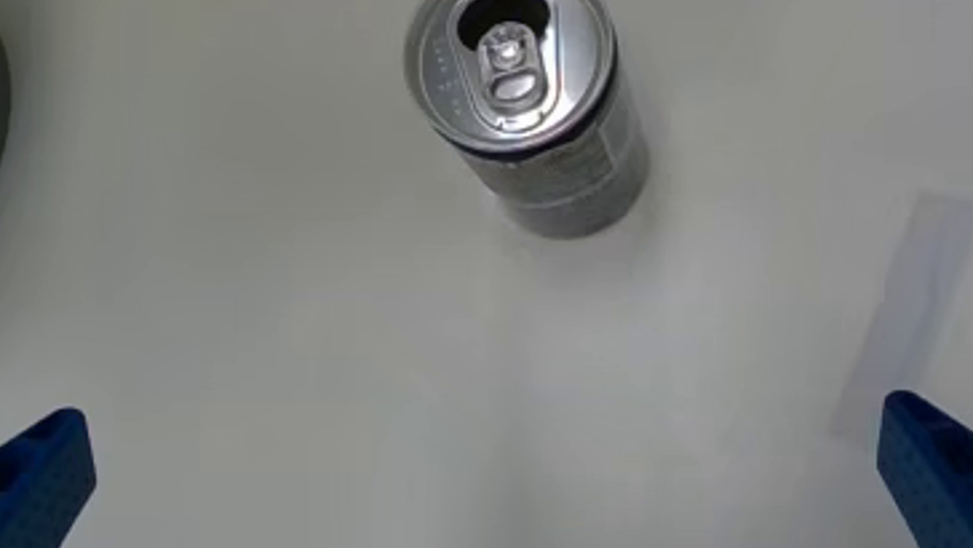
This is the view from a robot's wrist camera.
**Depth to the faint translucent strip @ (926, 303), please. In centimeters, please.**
32 centimeters.

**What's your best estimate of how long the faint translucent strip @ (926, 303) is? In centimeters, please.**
8 centimeters.

